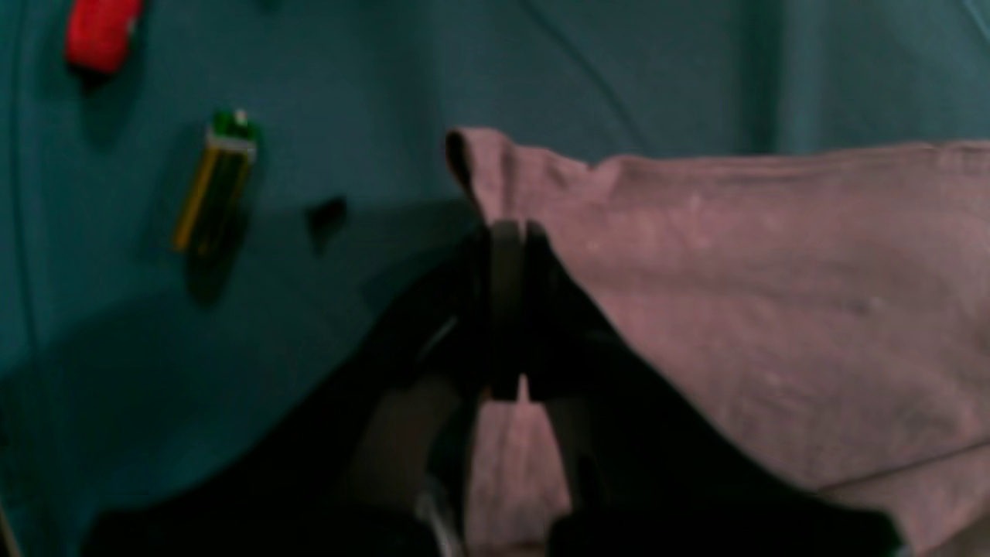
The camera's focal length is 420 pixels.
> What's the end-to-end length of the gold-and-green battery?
Around 5.5 centimeters
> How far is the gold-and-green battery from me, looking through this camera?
Around 15.0 centimeters
